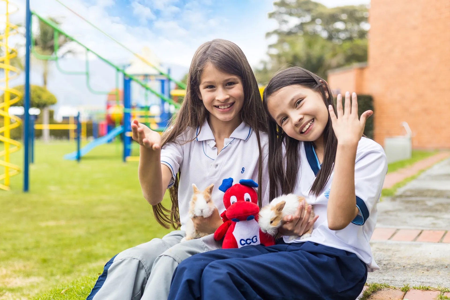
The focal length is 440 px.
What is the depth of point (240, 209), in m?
1.487
